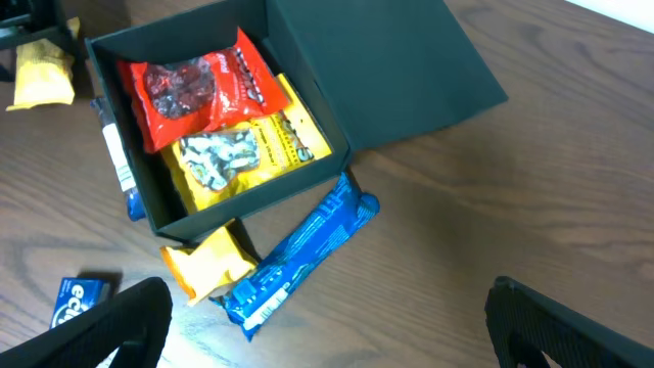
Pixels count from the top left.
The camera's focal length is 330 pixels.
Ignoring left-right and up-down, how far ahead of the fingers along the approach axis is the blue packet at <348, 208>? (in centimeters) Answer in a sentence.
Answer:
The blue packet at <348, 208> lies ahead of the gripper tips, along the gripper axis, by 20.8 cm.
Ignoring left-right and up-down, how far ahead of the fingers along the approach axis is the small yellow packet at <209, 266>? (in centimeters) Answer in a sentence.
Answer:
The small yellow packet at <209, 266> lies ahead of the gripper tips, along the gripper axis, by 17.2 cm.
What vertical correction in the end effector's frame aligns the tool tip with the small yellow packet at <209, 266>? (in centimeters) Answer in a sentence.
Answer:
The TCP, moving up or down in the tool frame to center on the small yellow packet at <209, 266>, needs to go 12.5 cm down.
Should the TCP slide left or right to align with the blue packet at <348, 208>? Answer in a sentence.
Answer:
Relative to my fingers, the blue packet at <348, 208> is on my right.
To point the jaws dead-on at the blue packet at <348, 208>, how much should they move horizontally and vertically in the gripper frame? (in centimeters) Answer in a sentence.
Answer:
Aligning the claw with the blue packet at <348, 208> in the gripper's frame takes 2.2 cm right and 8.3 cm down.
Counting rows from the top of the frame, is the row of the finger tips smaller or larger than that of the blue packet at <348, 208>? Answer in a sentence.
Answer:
The row number is larger for the finger tips.
